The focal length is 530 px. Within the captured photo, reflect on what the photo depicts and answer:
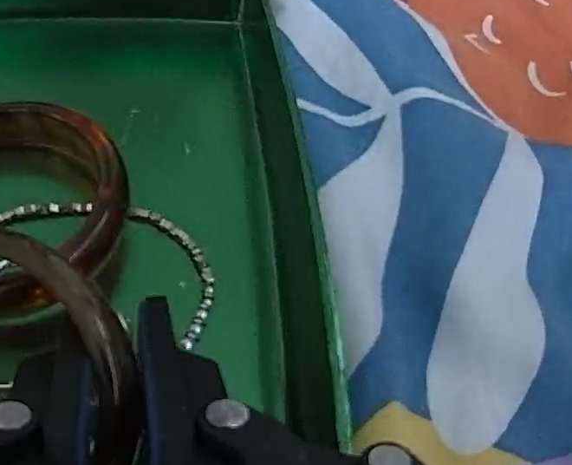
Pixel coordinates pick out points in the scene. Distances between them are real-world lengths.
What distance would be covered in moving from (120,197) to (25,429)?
0.260 ft

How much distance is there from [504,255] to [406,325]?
0.122ft

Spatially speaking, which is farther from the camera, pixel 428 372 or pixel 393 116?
pixel 393 116

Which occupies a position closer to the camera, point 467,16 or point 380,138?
point 380,138

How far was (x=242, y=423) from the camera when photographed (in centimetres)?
7.5

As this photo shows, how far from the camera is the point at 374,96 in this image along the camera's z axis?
17.8 centimetres

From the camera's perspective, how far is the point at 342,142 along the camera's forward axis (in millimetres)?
172

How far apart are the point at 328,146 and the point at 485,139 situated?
0.05m

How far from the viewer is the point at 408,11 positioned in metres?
0.20

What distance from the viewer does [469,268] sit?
14.5cm

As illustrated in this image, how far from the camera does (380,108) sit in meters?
0.17

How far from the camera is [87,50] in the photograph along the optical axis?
18.7cm

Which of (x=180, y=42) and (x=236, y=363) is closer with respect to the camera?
(x=236, y=363)

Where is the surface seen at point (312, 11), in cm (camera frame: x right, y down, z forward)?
(1.4, -8.7, 20.3)

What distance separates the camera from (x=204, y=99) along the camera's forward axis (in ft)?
0.61

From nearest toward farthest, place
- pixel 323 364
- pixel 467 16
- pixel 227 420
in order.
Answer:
pixel 227 420 → pixel 323 364 → pixel 467 16

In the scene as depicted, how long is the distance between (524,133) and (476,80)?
1.17 inches

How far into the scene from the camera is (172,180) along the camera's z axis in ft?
0.53

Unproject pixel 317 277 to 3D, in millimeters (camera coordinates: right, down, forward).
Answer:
(7, 10, 122)

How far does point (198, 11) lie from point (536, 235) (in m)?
0.15

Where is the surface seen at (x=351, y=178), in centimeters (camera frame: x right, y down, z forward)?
(2.1, -1.6, 16.5)

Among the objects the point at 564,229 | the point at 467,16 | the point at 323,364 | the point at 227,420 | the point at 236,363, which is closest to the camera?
the point at 227,420

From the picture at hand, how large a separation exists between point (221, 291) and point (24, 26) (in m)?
0.14
